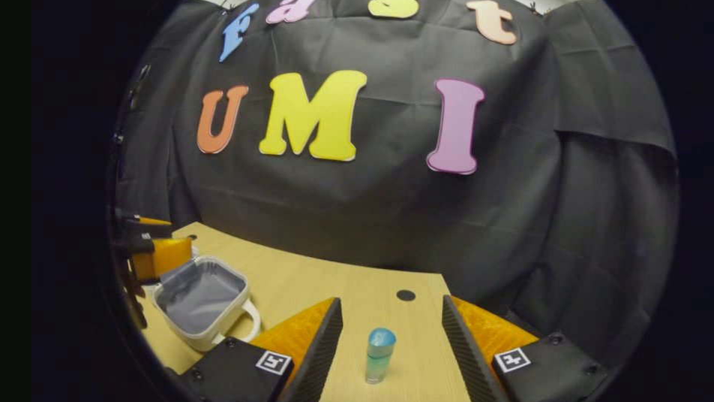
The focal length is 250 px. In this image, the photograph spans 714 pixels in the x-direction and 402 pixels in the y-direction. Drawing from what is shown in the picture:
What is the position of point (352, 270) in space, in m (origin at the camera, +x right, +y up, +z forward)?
(-0.016, -0.253, 0.777)

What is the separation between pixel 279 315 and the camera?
1.624ft

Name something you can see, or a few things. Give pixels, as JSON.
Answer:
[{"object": "small blue-green skin care bottle", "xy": [379, 355]}, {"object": "suitcase", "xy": [200, 297]}]

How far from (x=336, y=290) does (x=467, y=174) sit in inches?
22.14

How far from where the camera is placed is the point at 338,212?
774 millimetres

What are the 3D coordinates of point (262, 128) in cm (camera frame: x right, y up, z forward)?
(-34.2, 29.5, 80.7)

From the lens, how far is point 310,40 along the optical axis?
2.348 ft

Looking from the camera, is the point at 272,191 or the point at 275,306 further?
the point at 272,191

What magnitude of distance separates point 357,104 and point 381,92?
8.4cm

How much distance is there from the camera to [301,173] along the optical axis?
0.772 m

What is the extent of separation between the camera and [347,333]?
464 millimetres

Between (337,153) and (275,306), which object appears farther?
(337,153)

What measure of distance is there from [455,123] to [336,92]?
38.4 centimetres

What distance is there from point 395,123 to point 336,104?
19.8 cm

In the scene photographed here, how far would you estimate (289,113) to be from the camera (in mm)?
763

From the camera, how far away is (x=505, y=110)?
2.245 ft

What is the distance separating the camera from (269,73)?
773mm
